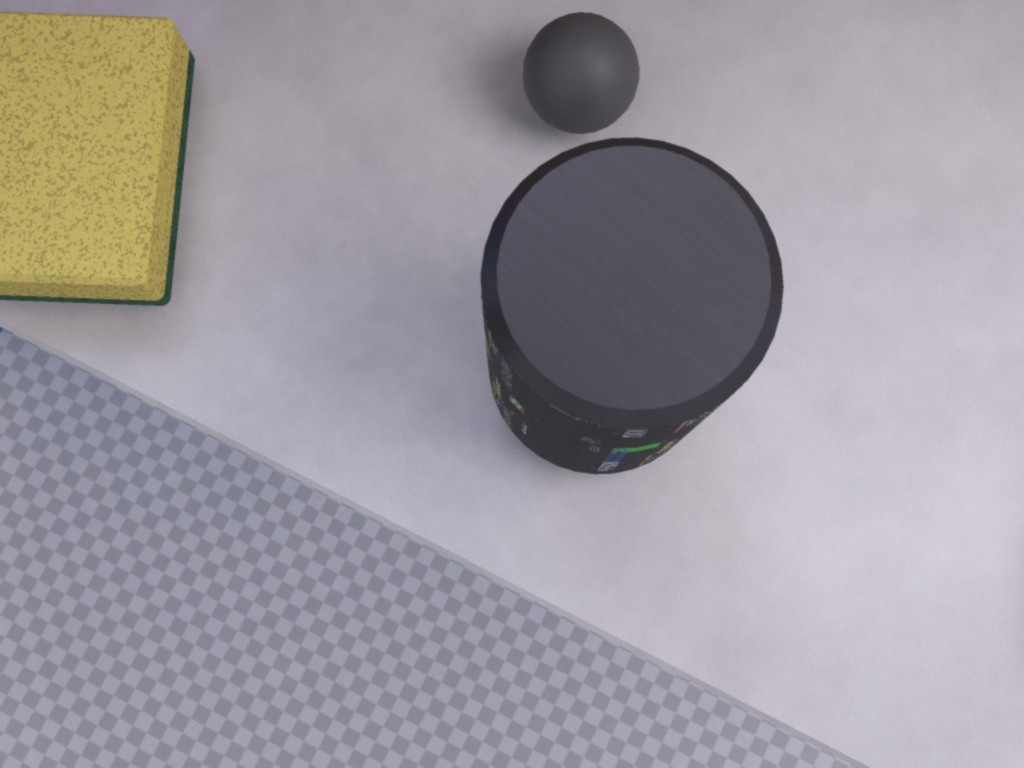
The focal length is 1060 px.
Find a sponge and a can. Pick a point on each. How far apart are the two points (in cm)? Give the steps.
Sponge: pixel (91, 156), depth ≈ 34.9 cm
Can: pixel (625, 301), depth ≈ 25.4 cm
Difference in the image plane ≈ 17.4 cm
Depth difference = 34.9 - 25.4 = 9.5 cm
Total distance = sqrt(difference in the image plane^2 + depth difference^2) = sqrt(17.4^2 + 9.5^2) = 19.8 cm
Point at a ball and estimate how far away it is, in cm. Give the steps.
Pixel: (581, 73)
Opposite edges: (581, 12), (581, 133)
Size in the image = 133 - 12 = 121 px
Physical size ≈ 3.9 cm
Distance from the camera = focal length * physical size / size in the image = 1060 * 3.9 / 121 = 34.2 cm
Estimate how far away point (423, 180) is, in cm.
37.6
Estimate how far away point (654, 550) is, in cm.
35.2
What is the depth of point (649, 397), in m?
0.250
